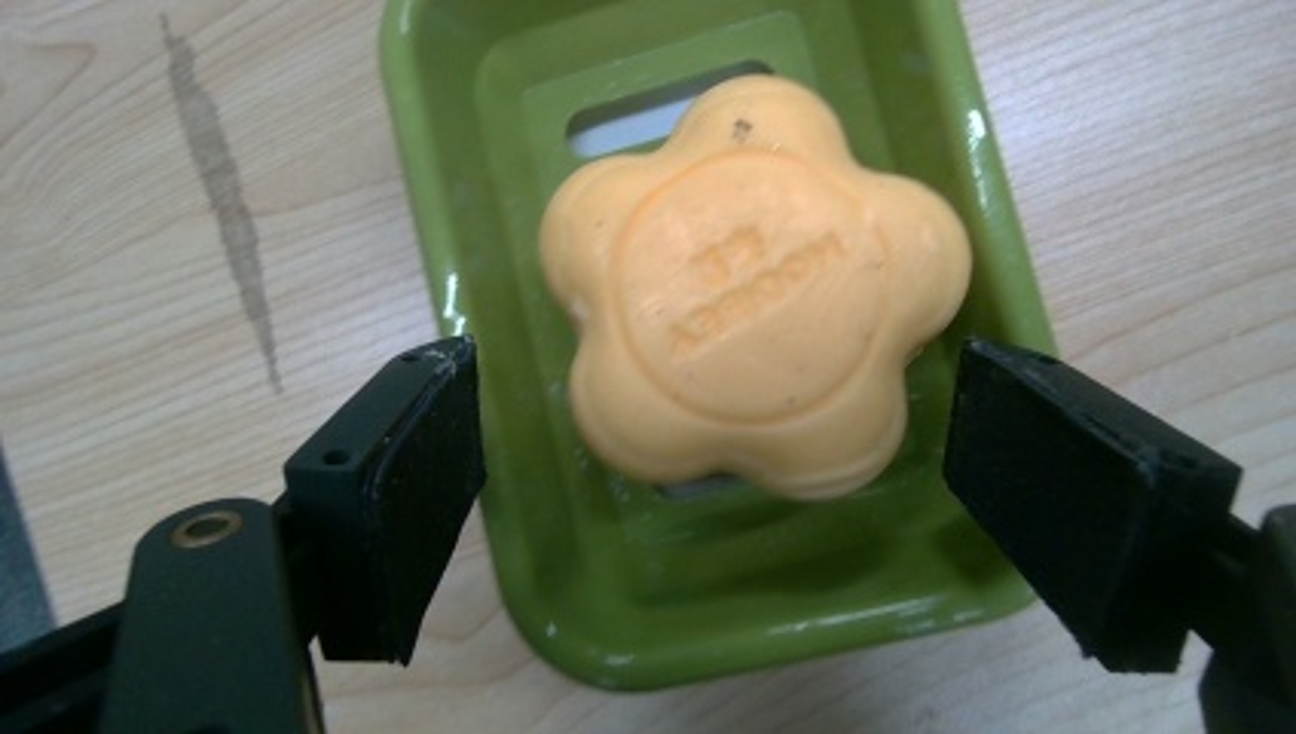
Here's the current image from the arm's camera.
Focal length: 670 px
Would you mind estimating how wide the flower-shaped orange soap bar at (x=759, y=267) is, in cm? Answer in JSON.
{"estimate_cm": 5}

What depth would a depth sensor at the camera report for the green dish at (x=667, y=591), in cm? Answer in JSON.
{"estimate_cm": 12}

